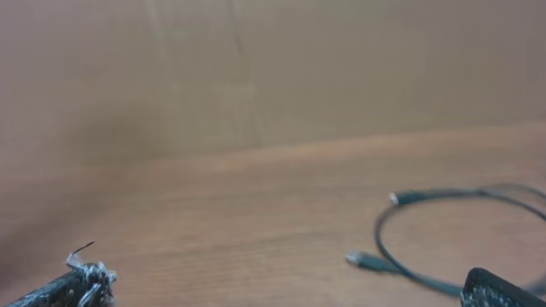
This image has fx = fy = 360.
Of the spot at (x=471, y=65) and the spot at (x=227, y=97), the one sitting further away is the spot at (x=227, y=97).
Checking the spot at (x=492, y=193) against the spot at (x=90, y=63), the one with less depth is the spot at (x=492, y=193).
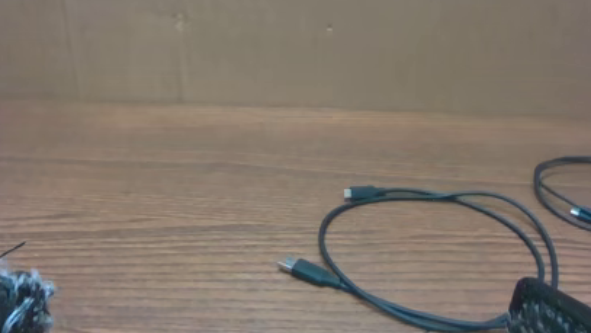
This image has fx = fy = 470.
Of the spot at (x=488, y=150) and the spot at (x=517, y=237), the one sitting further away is the spot at (x=488, y=150).
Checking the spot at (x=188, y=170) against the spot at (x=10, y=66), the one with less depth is the spot at (x=188, y=170).
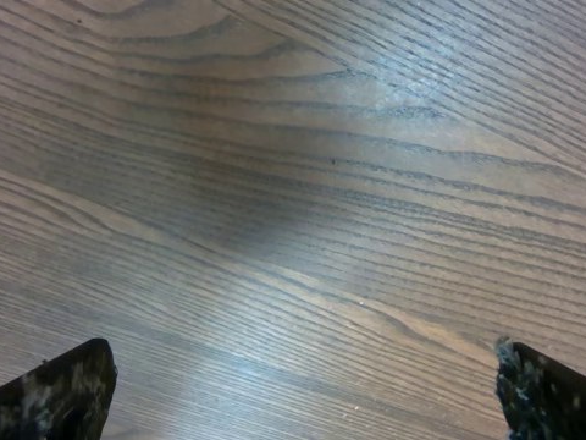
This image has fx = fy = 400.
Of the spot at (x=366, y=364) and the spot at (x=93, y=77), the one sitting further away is the spot at (x=366, y=364).
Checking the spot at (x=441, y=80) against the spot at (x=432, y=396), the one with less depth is the spot at (x=441, y=80).
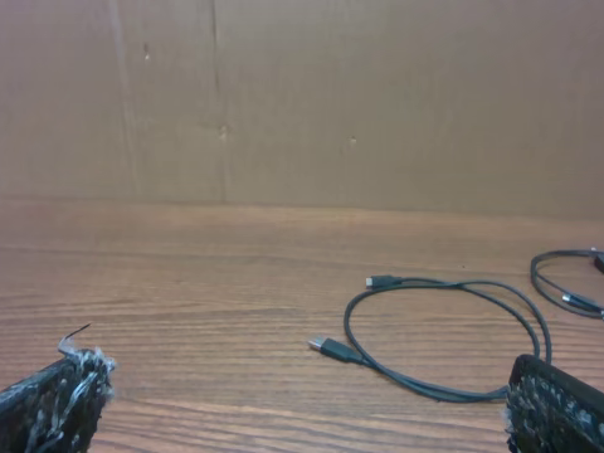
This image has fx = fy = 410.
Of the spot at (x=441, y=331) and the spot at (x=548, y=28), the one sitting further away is the spot at (x=548, y=28).
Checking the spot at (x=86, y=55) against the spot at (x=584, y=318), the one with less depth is the spot at (x=584, y=318).
